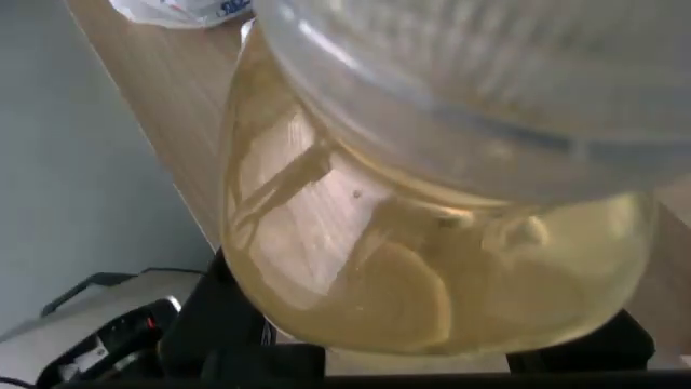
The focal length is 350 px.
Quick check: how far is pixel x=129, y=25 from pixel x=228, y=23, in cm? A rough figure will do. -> It's about 13 cm.
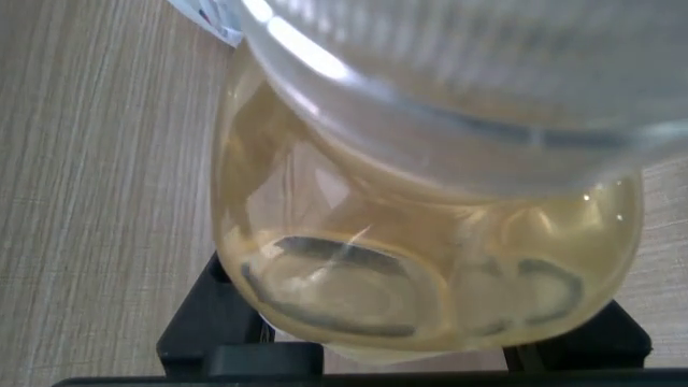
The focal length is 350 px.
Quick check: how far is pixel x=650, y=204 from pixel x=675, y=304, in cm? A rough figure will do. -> It's about 7 cm.
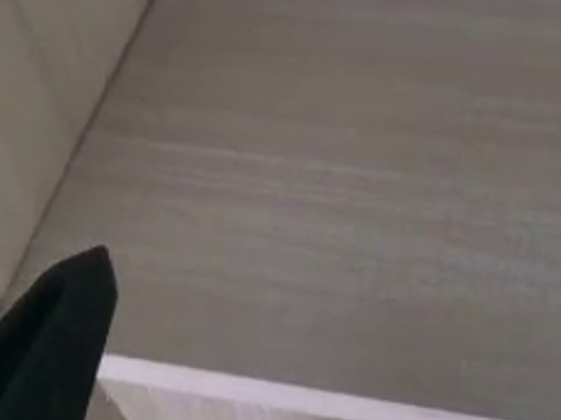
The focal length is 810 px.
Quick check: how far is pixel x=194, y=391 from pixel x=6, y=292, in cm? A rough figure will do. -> It's about 10 cm.
